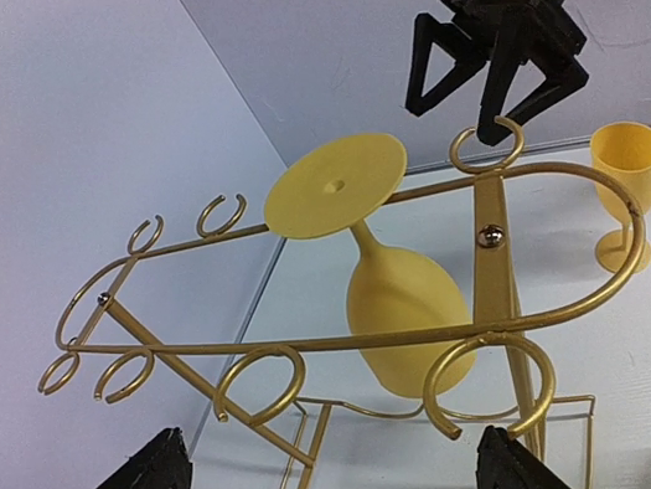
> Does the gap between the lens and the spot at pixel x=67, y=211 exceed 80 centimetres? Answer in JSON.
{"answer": false}
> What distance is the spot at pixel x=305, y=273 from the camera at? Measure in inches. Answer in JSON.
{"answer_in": 27.9}
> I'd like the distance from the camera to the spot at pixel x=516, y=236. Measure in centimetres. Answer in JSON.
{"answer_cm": 54.9}
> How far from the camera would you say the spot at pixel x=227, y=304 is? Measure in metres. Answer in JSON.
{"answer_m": 0.692}
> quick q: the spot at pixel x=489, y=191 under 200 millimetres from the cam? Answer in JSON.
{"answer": true}
